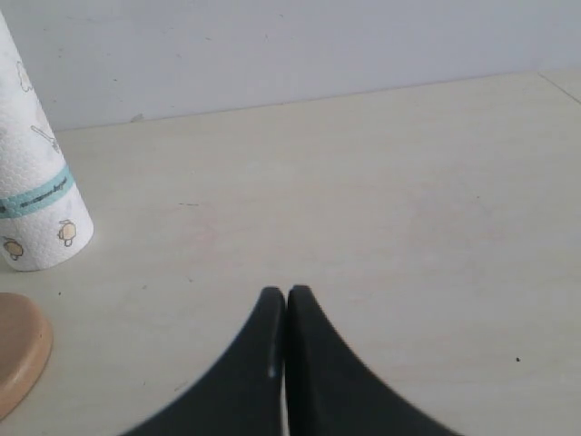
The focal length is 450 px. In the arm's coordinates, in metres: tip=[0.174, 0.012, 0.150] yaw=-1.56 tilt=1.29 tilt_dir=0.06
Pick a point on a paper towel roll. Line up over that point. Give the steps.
Paper towel roll: pixel (45, 220)
Where the gripper would land: below the picture
Gap right in the picture ≈ -0.232 m
Gap up in the picture ≈ 0.234 m
Picture right, in the arm's axes = (cos(yaw), sin(yaw)) = (cos(-1.56), sin(-1.56)) = (0.011, -1.000)
Picture up, in the arm's axes = (-sin(yaw), cos(yaw)) = (1.000, 0.011)
Move = gap right · picture right + gap up · picture up = -0.232 · (0.011, -1.000) + 0.234 · (1.000, 0.011) = (0.231, 0.235) m
Goal = tip + move = (0.174, 0.012) + (0.231, 0.235) = (0.405, 0.247) m
Length of the move = √(0.231² + 0.235²) = 0.330 m
Lined up already (within 0.02 m)? 0.330 ≥ 0.02, so no
